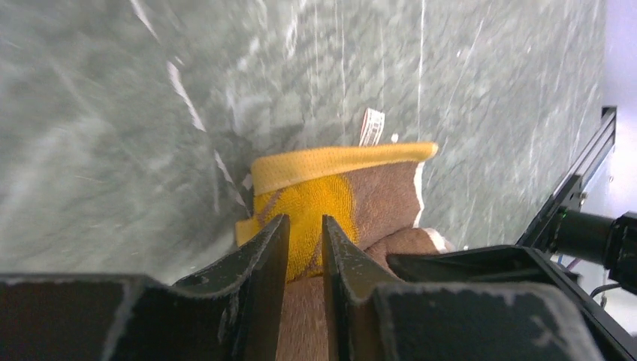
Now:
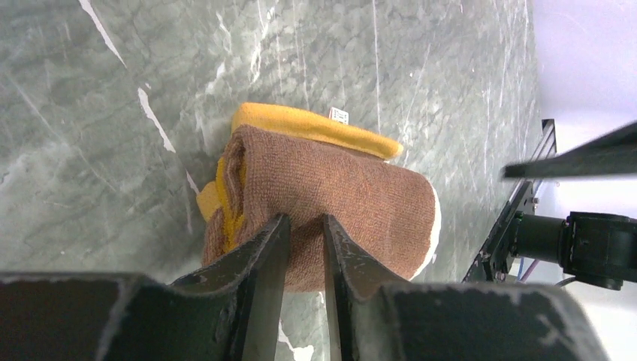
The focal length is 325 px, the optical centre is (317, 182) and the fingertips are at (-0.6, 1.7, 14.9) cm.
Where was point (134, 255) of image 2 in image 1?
[161, 232]
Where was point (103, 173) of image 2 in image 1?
[133, 150]
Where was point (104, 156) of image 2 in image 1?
[135, 132]
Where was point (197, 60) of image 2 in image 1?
[230, 34]
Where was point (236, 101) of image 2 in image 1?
[269, 79]
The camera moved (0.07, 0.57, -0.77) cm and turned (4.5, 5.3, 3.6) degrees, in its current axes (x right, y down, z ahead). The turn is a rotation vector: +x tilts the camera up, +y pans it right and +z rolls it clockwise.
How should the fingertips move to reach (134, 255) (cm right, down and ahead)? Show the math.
Match in image 1: (161, 232)
Lens distortion: small
Without the rotation = (161, 232) rotated by (-4.5, -5.3, -3.6) degrees = (124, 273)
Disparity in y = 273 - 255 = 18 px
Pixels from centre = 273 - 182 = 91 px
Depth = (focal length × move down - pixels from centre × move ahead) / disparity = (325 × 0.57 - 91 × (-0.77)) / 18 = (185.25 - (-70.07)) / 18 = 255.32 / 18 = 14.2 cm
Right of the camera = (x - centre x) × depth / focal length = (134 - 317) × 14.2 / 325 = -8.0 cm
Down from the camera = (y - centre y) × depth / focal length = (255 - 182) × 14.2 / 325 = 3.2 cm
From the fingertips = (right, down, depth) - fingertips = (-8.0, 3.2, 14.2) - (-0.6, 1.7, 14.9) = (-7.4, 1.5, -0.7) cm
Between the fingers? no
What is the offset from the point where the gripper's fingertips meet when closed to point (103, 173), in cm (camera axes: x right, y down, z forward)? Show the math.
Match in image 1: (133, 150)
Lens distortion: small
Without the rotation = (133, 150) rotated by (-4.5, -5.3, -3.6) degrees = (91, 188)
Disparity in y = 188 - 173 = 15 px
Pixels from centre = 188 - 182 = 6 px
Depth = (focal length × move down - pixels from centre × move ahead) / disparity = (325 × 0.57 - 6 × (-0.77)) / 15 = (185.25 - (-4.62)) / 15 = 189.87 / 15 = 12.7 cm
Right of the camera = (x - centre x) × depth / focal length = (103 - 317) × 12.7 / 325 = -8.4 cm
Down from the camera = (y - centre y) × depth / focal length = (173 - 182) × 12.7 / 325 = -0.4 cm
From the fingertips = (right, down, depth) - fingertips = (-8.4, -0.4, 12.7) - (-0.6, 1.7, 14.9) = (-7.8, -2.1, -2.2) cm
Between the fingers? no
